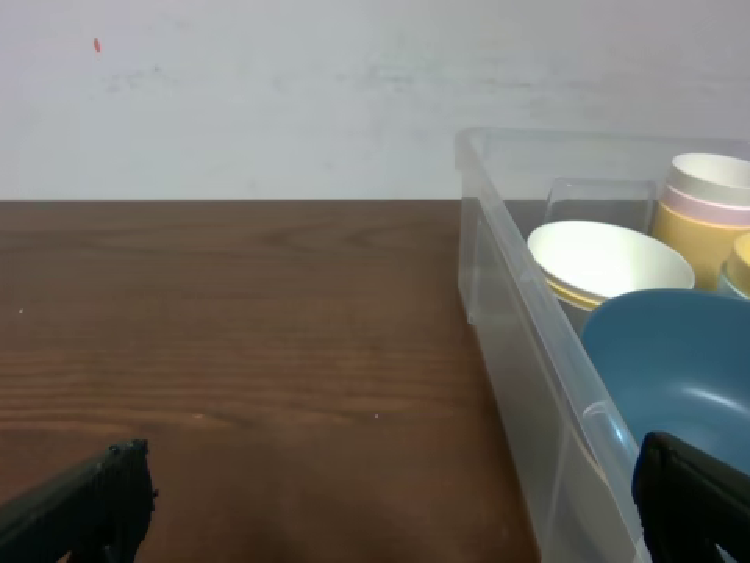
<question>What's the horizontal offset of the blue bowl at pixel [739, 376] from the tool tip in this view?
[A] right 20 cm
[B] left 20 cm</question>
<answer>[A]</answer>
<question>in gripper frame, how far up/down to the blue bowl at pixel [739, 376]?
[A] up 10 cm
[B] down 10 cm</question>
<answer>[B]</answer>
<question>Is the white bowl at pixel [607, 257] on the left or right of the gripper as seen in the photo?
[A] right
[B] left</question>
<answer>[A]</answer>
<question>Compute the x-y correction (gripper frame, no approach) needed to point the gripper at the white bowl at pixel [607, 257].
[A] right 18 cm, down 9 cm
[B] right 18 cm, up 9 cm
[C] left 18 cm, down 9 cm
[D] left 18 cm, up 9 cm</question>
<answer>[A]</answer>
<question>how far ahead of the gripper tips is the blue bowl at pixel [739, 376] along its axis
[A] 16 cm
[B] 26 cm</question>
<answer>[A]</answer>
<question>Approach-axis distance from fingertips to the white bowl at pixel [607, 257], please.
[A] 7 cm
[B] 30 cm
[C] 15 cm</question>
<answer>[B]</answer>
